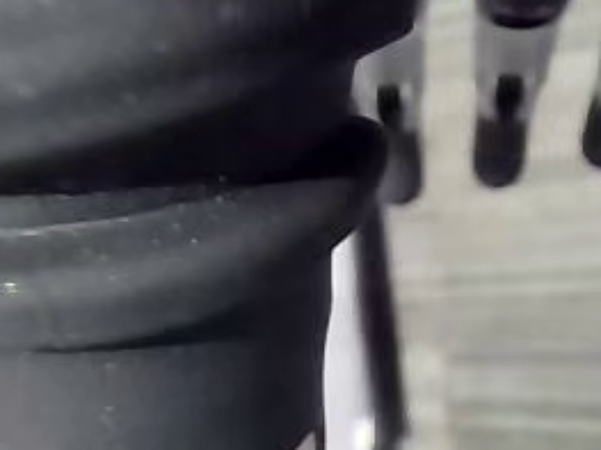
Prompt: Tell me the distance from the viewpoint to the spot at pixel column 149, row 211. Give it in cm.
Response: Roughly 6.7 cm from the viewpoint.

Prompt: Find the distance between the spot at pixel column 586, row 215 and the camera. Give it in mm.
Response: I'd say 594 mm.

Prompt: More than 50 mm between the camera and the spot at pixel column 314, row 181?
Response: Yep.

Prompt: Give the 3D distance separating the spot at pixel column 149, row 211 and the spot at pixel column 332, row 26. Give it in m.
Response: 0.025 m or so.

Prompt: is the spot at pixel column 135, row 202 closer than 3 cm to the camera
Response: Nope.

